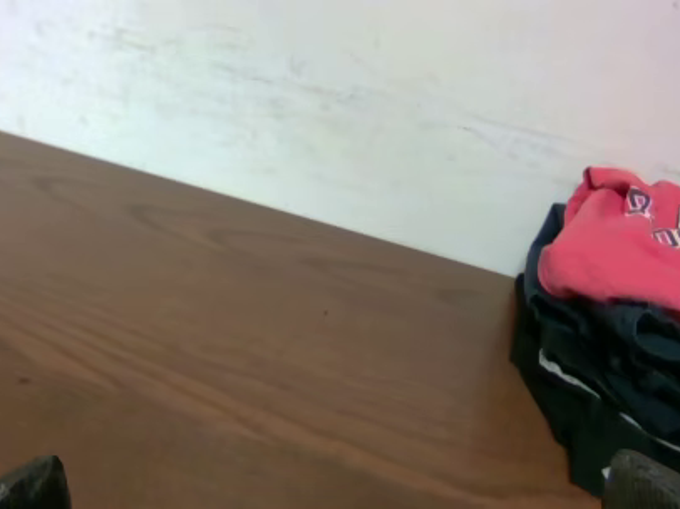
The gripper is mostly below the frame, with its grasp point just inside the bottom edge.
what's the side-to-side gap from the fingers to the black garment at (x=592, y=427)
In centimetres, please.
=> right: 17.6
